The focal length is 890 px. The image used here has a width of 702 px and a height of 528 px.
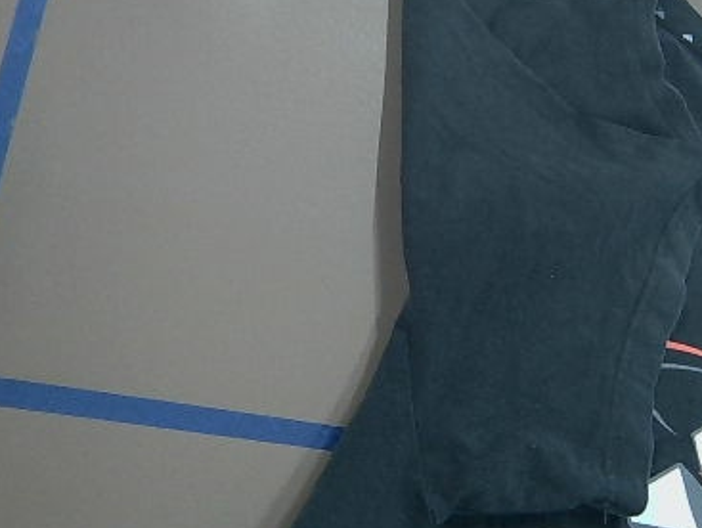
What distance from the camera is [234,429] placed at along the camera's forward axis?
0.347m

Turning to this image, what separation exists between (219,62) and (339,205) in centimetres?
8.0

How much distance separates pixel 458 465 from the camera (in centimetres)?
36.4

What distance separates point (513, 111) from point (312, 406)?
0.579ft

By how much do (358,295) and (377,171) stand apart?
0.194 feet

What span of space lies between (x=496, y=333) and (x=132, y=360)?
0.508 feet

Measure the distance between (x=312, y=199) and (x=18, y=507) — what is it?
163 mm

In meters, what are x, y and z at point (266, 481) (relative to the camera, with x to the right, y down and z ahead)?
(-0.032, 0.083, 0.346)

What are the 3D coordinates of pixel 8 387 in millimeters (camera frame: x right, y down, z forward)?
(-121, 44, 325)

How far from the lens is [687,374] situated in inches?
16.88

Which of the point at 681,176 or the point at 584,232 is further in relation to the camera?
the point at 681,176

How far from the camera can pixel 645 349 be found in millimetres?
421

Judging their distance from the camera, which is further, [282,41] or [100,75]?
[282,41]

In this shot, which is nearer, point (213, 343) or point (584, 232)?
point (213, 343)

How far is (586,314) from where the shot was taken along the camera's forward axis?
0.414 m

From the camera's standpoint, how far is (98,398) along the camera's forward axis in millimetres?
333

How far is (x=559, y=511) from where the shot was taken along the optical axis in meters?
0.384

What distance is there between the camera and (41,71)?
35.9 cm

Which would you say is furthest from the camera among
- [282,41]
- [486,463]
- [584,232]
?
[584,232]

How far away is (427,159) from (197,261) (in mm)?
114

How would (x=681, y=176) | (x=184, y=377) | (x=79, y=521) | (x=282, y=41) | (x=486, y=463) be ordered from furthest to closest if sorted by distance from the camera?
(x=681, y=176) → (x=282, y=41) → (x=486, y=463) → (x=184, y=377) → (x=79, y=521)

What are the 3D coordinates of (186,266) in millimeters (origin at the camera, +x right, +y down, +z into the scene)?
(-65, 1, 357)

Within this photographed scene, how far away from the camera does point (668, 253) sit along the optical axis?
441 mm
